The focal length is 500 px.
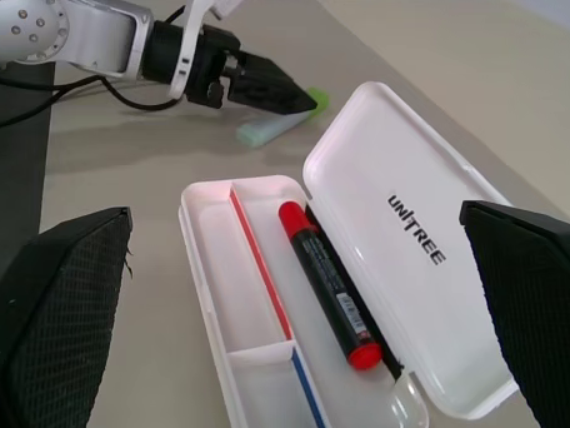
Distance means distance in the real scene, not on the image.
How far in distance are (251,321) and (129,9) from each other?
23.9cm

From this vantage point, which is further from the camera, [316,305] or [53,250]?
[316,305]

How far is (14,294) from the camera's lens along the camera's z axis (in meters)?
0.063

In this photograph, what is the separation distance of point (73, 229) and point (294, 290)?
0.233 metres

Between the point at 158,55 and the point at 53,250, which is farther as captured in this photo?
the point at 158,55

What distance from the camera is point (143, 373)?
0.822 ft

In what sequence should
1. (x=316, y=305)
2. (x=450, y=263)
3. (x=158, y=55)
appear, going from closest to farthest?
(x=450, y=263), (x=316, y=305), (x=158, y=55)

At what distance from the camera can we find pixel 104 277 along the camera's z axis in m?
0.085

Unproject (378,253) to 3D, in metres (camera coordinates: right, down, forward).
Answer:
(0.053, 0.022, 0.286)

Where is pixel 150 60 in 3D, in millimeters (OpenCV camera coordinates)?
(-102, -117, 362)

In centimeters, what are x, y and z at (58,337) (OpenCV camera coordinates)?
(-3.1, 1.7, 6.6)

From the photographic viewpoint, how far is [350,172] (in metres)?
0.316

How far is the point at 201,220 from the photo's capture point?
0.336 metres

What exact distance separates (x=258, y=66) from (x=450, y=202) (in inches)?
7.92

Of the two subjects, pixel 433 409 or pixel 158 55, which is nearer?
pixel 433 409

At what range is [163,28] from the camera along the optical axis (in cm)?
36.1

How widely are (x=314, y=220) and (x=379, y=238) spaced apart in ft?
0.172

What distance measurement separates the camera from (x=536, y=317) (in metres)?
0.078

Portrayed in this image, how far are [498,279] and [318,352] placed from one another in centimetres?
19.6

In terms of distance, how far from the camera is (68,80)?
0.466m

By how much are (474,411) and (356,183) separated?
0.142 meters

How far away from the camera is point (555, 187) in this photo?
1.381ft

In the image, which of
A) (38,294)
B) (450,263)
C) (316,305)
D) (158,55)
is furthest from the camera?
(158,55)
